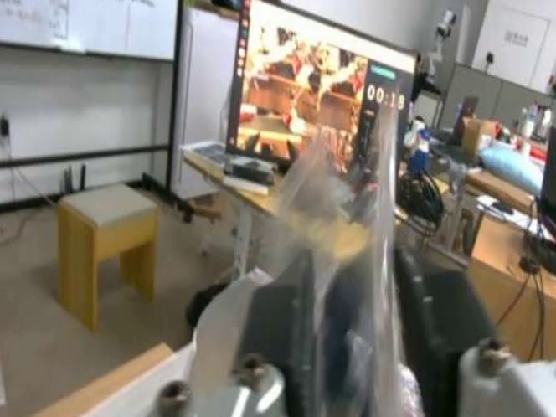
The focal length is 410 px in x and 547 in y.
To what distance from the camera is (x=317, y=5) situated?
358.9cm

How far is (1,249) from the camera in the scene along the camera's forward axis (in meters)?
2.148

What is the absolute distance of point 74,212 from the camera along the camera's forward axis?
1.781 m

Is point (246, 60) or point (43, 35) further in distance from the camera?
point (43, 35)

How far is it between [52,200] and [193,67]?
1.066 meters

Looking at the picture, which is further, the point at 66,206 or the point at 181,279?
the point at 181,279

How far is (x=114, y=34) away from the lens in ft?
7.828

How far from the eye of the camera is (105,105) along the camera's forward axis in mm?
2743

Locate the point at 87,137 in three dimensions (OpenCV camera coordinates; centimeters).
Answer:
(-118.6, -32.8, 271.6)

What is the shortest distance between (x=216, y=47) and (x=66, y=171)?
112.0 cm

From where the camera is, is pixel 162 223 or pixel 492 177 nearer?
pixel 492 177

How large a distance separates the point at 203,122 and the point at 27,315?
1.512m

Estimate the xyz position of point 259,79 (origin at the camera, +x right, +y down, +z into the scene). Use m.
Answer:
(-0.051, -0.286, 1.243)

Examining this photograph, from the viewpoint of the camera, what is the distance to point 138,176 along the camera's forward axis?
3032 mm

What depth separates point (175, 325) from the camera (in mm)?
1989

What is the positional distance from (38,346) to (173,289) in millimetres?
657

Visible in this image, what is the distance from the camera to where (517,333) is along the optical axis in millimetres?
1271
